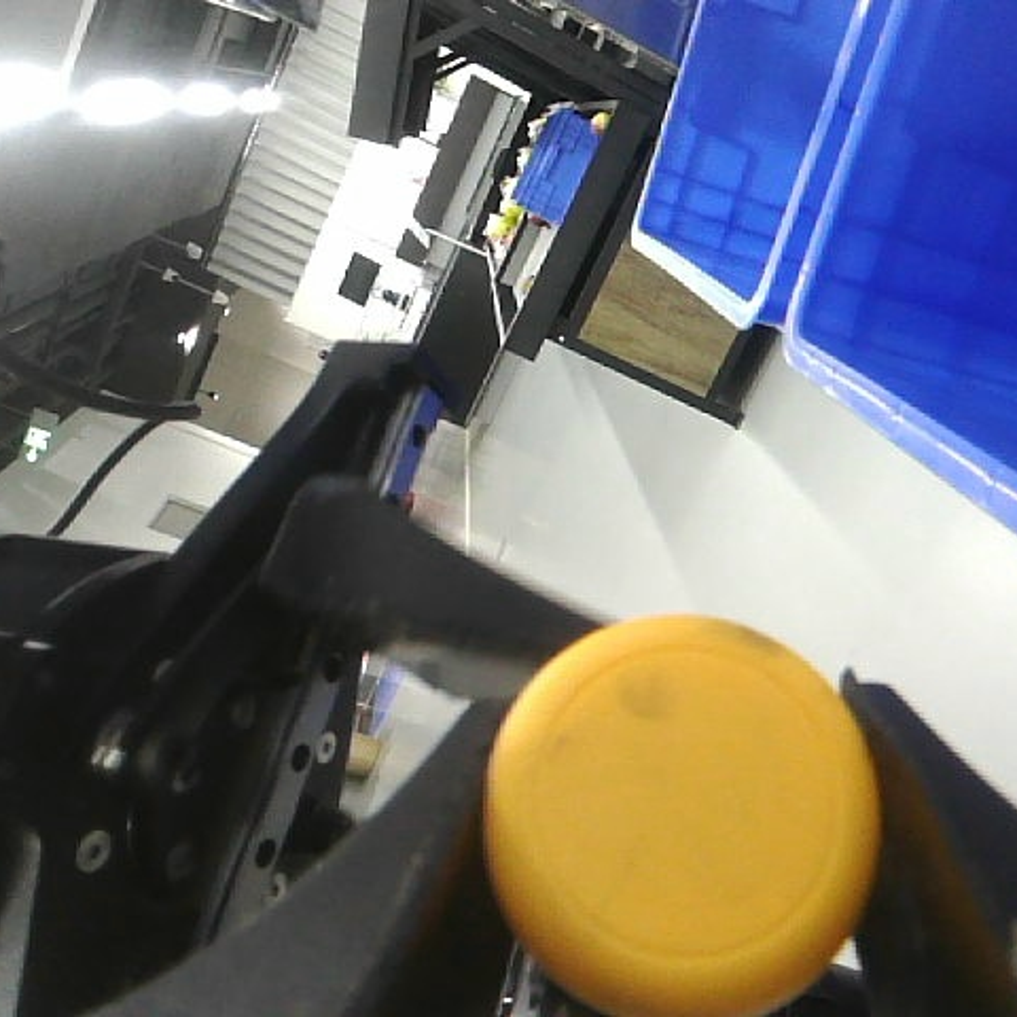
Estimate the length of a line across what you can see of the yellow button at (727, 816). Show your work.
True size ≈ 3.6 cm
Opposite edges: (486, 816), (878, 816)
Apparent size = 878 - 486 = 392 px
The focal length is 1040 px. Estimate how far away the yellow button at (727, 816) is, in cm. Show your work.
Distance from the camera = focal length × true size / apparent size = 1040 × 3.6 / 392 = 9.6 cm
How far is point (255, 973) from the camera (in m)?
0.07
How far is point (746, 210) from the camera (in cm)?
90.1
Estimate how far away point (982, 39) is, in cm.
46.0
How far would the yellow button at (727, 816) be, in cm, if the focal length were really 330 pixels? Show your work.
Distance from the camera = focal length × true size / apparent size = 330 × 3.6 / 392 = 3.0 cm
